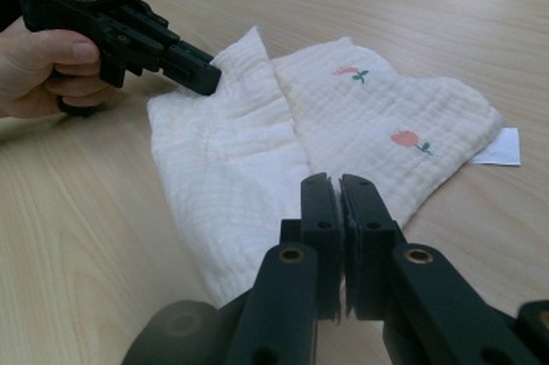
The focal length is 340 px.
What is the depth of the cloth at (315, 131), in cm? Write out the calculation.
Real size ≈ 19.3 cm
Opposite edges: (167, 197), (435, 78)
Size in the image = √((435 − 167)² + (197 − 78)²) = 293 px
Depth = focal length × real size / size in the image = 340 × 19.3 / 293 = 22.4 cm
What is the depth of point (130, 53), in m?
0.237
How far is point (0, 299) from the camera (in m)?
0.196
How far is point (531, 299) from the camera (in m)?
0.137
